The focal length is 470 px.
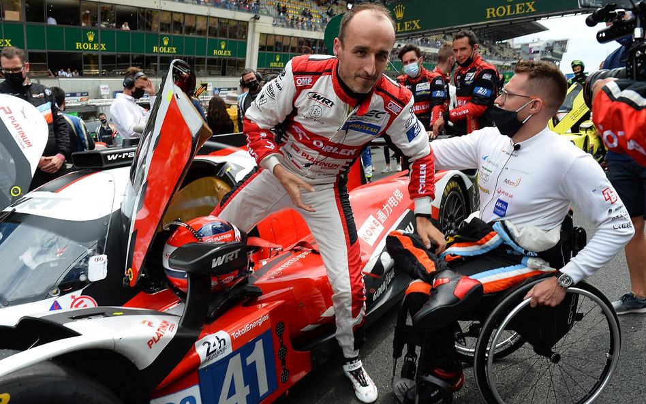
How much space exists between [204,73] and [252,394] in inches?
1244

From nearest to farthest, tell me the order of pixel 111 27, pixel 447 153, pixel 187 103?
1. pixel 187 103
2. pixel 447 153
3. pixel 111 27

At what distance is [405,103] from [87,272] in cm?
168

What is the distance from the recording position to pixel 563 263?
2.19 meters

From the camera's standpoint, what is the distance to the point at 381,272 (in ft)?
9.63

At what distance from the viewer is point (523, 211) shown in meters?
2.15

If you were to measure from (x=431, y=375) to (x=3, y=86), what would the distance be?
4266 millimetres

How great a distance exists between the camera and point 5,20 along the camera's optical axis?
21.5 meters

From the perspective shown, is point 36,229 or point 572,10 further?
point 572,10

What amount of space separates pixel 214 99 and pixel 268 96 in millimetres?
3247

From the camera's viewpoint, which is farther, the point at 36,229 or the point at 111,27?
the point at 111,27

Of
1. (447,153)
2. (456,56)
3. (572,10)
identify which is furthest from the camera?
(572,10)

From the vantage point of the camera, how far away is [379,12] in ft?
7.29

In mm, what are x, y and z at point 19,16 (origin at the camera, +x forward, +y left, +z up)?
(22203, 14358, 8799)

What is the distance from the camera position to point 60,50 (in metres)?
24.2

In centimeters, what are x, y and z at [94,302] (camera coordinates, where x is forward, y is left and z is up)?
(190, 92, -40)

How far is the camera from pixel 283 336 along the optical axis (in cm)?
216

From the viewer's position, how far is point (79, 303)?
186 cm

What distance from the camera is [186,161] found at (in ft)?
5.61

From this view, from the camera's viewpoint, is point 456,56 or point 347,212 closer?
point 347,212

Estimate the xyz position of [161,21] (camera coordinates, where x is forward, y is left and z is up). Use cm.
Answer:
(2773, 952, 1067)

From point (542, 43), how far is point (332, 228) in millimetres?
57009

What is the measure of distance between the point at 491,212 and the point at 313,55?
48.4 inches
